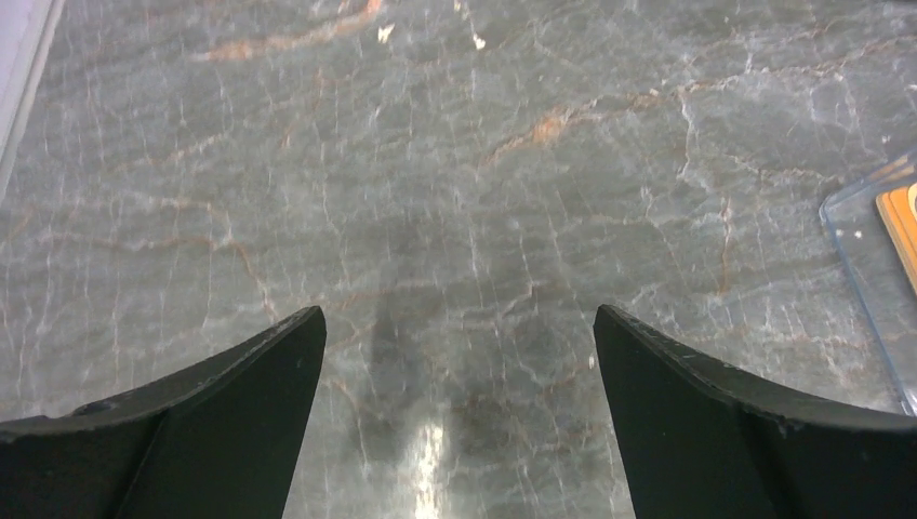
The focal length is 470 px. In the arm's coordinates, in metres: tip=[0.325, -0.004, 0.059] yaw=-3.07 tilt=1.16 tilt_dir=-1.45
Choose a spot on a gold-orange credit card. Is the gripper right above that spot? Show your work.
Gold-orange credit card: at (895, 202)
Going straight down, the gripper lands at: (473, 336)
Gap right in the picture ≈ 0.171 m
Gap up in the picture ≈ 0.050 m
Picture right, in the arm's axes = (cos(yaw), sin(yaw)) = (cos(-3.07), sin(-3.07)) = (-0.997, -0.072)
Picture up, in the arm's axes = (-sin(yaw), cos(yaw)) = (0.072, -0.997)
Move = gap right × picture right + gap up × picture up = 0.171 × (-0.997, -0.072) + 0.050 × (0.072, -0.997) = (-0.167, -0.062) m
New position = tip + move = (0.325, -0.004) + (-0.167, -0.062) = (0.158, -0.066) m
Distance to move = √((-0.167)² + (-0.062)²) = 0.178 m
Lined up (within 0.02 m)? 0.178 ≥ 0.02, so no
